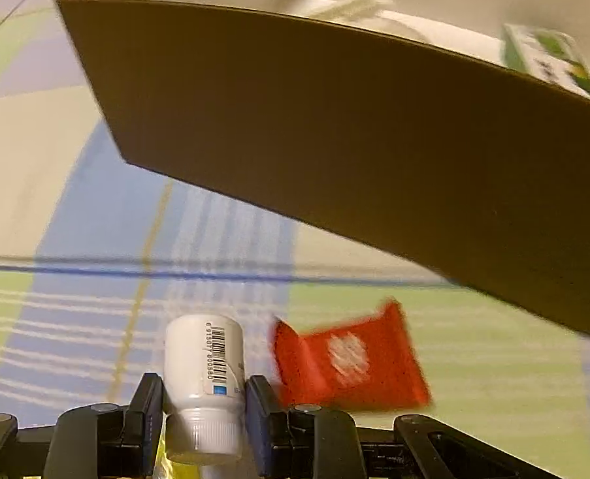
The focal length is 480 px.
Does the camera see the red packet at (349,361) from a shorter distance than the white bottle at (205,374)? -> No.
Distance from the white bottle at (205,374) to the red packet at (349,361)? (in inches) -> Roughly 2.9 in in a straight line.
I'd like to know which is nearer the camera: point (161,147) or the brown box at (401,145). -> The brown box at (401,145) is the nearer one.
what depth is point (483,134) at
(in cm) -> I'd say 16.1 cm.
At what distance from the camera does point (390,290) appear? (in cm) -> Estimated at 23.4 cm.
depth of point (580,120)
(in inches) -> It's about 5.3 in away.
